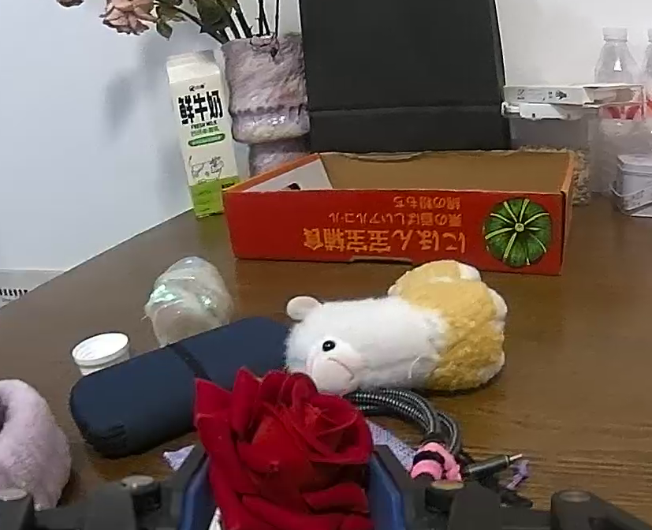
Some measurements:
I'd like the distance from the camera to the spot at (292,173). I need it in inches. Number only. 28
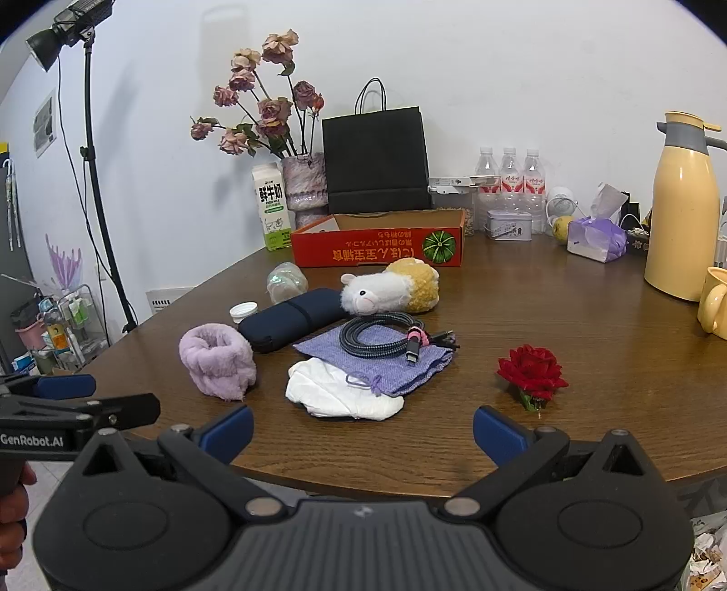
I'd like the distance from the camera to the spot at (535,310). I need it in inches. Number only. 16
